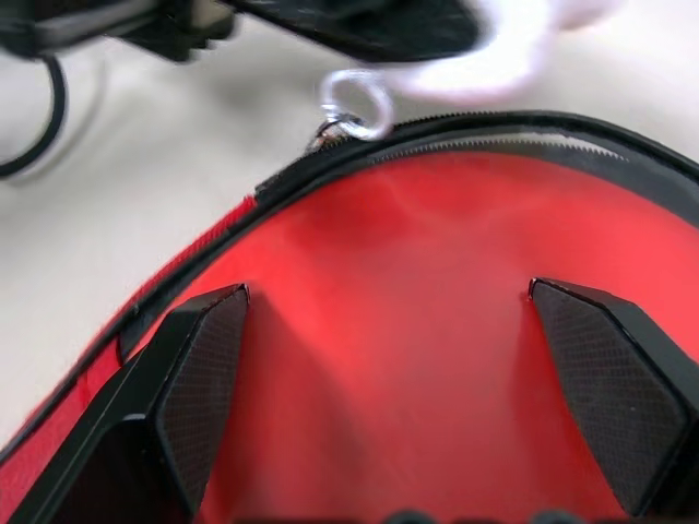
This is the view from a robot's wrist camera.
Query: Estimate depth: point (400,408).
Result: Estimated at 9.1 centimetres.
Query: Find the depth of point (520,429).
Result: Roughly 8.7 centimetres.
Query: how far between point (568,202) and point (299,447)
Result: Around 9.3 centimetres.
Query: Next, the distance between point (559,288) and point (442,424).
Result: Roughly 3.7 centimetres in a straight line.
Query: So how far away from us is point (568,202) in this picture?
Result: Looks like 11.6 centimetres.
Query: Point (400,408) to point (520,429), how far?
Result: About 2.4 centimetres.
